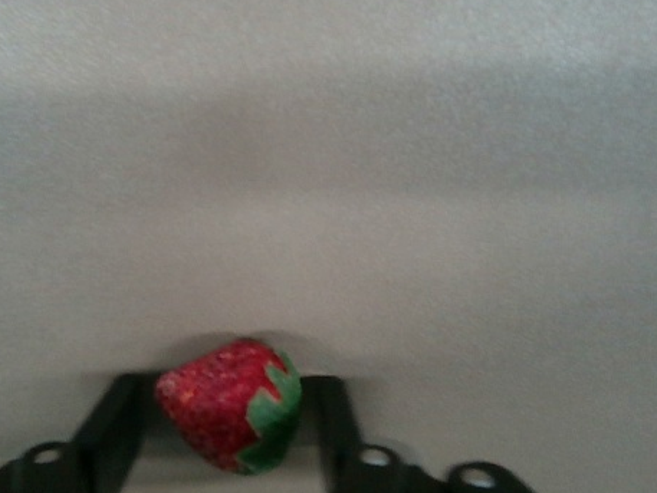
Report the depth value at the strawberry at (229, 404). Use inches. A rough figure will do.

About 5 in.

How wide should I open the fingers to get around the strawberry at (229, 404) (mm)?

About 32 mm.

